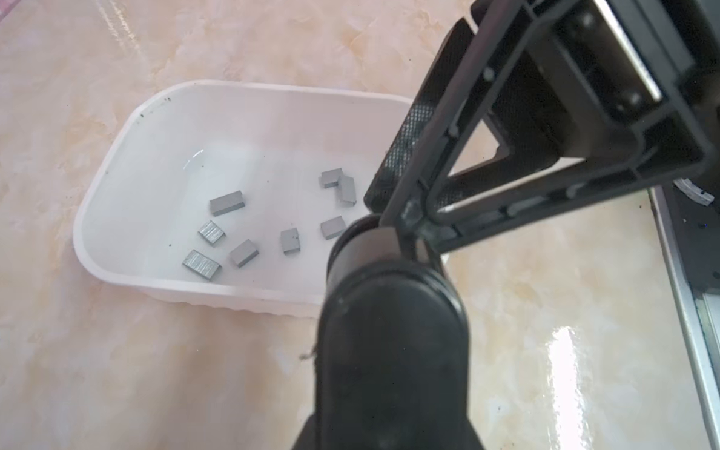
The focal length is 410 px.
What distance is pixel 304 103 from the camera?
1.075 feet

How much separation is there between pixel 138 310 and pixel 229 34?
30.0cm

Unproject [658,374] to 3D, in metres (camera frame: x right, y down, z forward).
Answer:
(0.205, 0.095, 0.271)

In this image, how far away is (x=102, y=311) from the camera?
316 millimetres

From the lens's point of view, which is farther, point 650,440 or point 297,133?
point 297,133

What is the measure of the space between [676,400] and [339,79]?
377 mm

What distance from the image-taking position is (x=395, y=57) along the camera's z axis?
432mm

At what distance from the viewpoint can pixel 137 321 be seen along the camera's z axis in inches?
12.25

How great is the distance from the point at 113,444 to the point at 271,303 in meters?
0.135

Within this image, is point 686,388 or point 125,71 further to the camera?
point 125,71

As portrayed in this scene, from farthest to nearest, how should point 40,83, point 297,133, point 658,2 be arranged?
point 40,83
point 297,133
point 658,2

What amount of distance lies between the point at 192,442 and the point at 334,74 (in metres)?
0.325

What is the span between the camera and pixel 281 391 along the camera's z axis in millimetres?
282

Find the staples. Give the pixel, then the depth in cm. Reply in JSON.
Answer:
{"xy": [228, 205], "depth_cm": 34.4}

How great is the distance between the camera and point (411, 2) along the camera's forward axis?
47.7 centimetres

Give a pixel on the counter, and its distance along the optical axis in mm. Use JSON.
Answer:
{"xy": [7, 377], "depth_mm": 298}

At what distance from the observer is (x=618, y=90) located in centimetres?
9.5

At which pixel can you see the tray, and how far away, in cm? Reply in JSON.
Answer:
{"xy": [114, 168], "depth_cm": 30.2}

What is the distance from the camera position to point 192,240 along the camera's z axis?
1.101 ft

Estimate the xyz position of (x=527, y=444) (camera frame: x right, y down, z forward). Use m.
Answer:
(0.107, 0.129, 0.258)

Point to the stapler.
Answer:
(389, 344)
